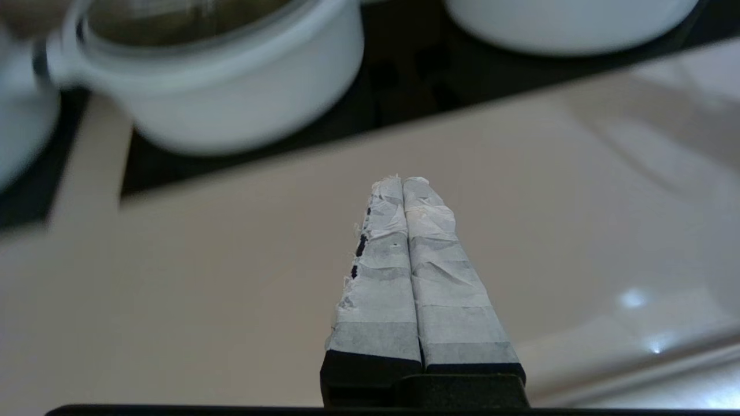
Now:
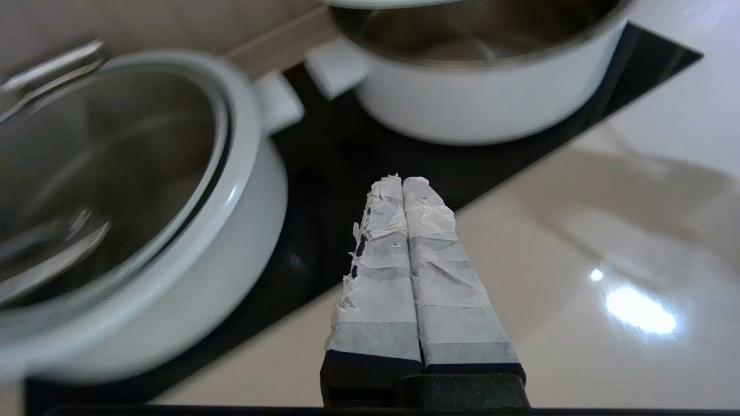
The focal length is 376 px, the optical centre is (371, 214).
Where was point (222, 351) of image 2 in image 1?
[279, 156]
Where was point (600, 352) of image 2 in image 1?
[599, 221]
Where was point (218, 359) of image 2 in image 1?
[275, 161]
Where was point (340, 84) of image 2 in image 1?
out of view
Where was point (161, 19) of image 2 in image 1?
out of view
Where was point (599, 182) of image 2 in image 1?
[650, 102]
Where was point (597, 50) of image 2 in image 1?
out of view
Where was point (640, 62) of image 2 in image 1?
out of view
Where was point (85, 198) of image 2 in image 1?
[205, 27]
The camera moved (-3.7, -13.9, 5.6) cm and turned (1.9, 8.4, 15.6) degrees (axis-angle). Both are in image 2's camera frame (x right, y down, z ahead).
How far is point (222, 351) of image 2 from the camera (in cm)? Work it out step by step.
Match in image 1: (279, 156)
Lens distortion: small
Without the rotation = (279, 156) rotated by (-1.9, -8.4, -15.6) degrees = (208, 202)
Parallax in y = 202 − 351 = -149 px
Pixels from centre = 202 − 214 = -12 px
Depth = (focal length × move down − pixels from centre × move ahead) / parallax = (376 × (-13.9) − (-12) × 5.6) / (-149) = (-5226.4 − (-67.2)) / (-149) = -5159.2 / (-149) = 34.6 cm
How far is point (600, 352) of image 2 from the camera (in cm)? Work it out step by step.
Match in image 1: (599, 221)
Lens distortion: small
Without the rotation = (599, 221) rotated by (-1.9, -8.4, -15.6) degrees = (525, 182)
Parallax in y = 182 − 352 = -170 px
Pixels from centre = 182 − 214 = -32 px
Depth = (focal length × move down − pixels from centre × move ahead) / parallax = (376 × (-13.9) − (-32) × 5.6) / (-170) = (-5226.4 − (-179.2)) / (-170) = -5047.2 / (-170) = 29.7 cm
